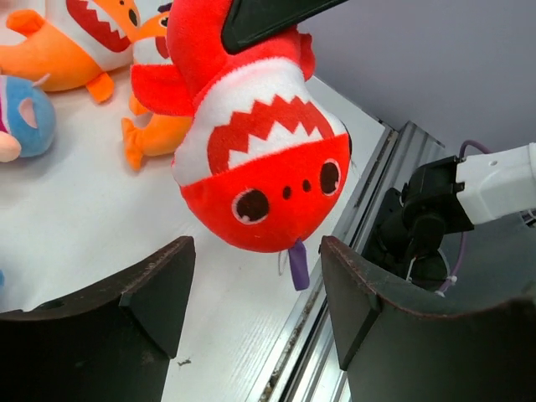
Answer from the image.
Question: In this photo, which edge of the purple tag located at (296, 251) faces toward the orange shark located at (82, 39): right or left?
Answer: left

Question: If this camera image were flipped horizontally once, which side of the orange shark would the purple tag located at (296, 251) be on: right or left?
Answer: left

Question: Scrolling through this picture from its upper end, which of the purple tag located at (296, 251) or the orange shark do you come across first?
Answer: the orange shark

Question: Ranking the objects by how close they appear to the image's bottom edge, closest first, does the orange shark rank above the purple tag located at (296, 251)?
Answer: no

